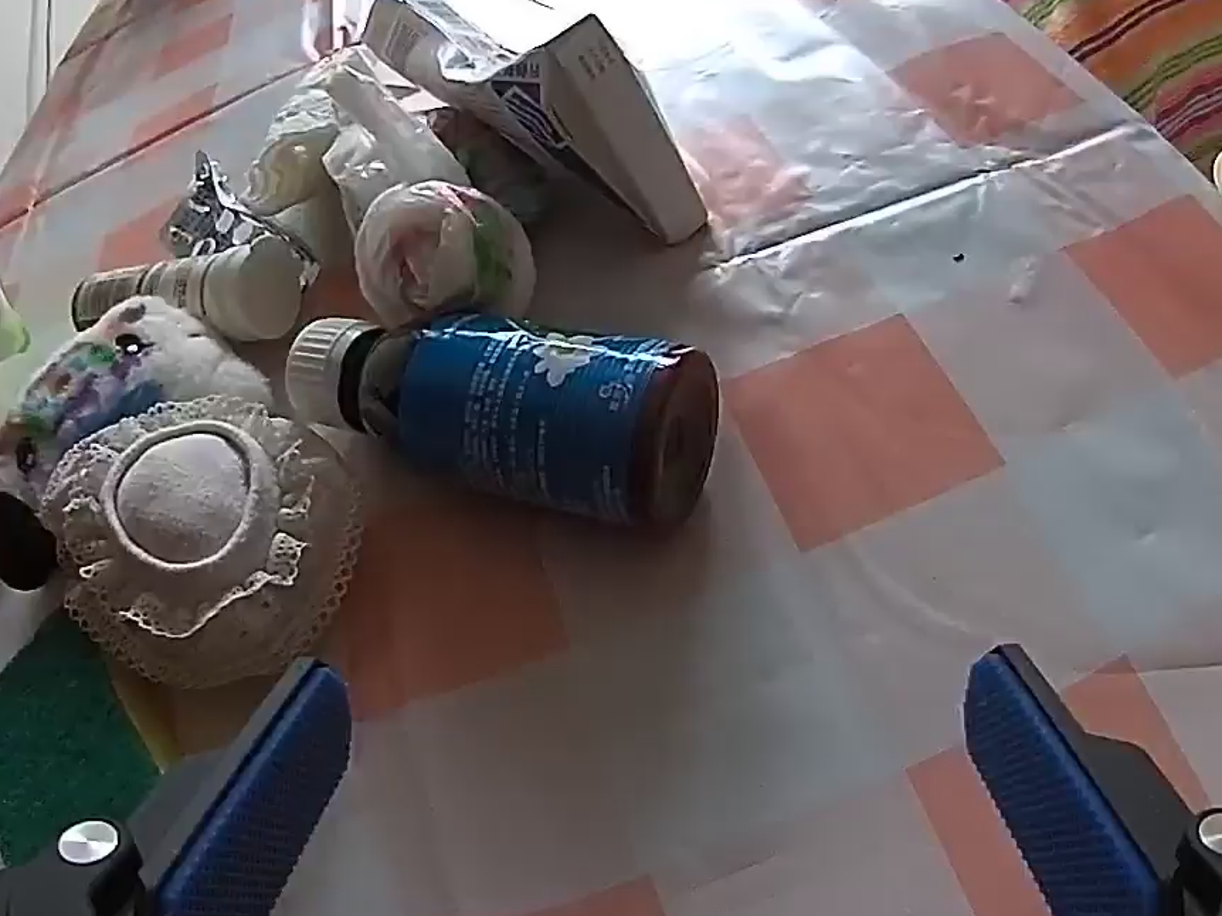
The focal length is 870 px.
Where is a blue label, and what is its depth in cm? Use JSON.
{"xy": [539, 419], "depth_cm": 18.7}
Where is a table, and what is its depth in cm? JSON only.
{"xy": [943, 454], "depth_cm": 20.9}
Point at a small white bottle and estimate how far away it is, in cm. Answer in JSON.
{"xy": [206, 291], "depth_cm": 25.5}
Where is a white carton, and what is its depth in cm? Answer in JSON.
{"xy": [603, 128], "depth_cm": 23.1}
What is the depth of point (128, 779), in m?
0.162
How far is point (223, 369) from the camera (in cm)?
23.6
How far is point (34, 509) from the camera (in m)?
0.198
